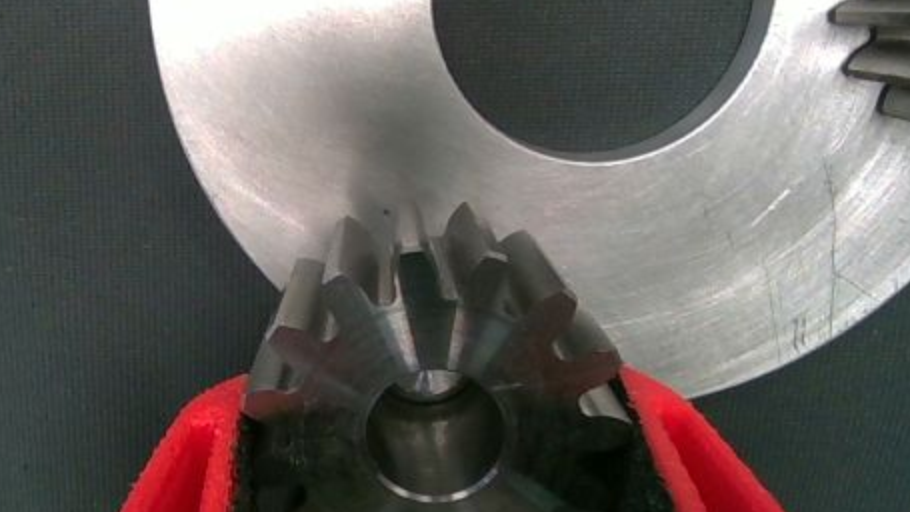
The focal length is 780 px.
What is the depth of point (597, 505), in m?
0.086
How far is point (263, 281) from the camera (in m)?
0.135
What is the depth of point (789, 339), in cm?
12.7
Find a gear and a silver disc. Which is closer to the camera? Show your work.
Gear: at (377, 381), depth ≈ 8.0 cm
Silver disc: at (727, 243), depth ≈ 12.4 cm
Compare the depths: 8.0 < 12.4
Closer: gear
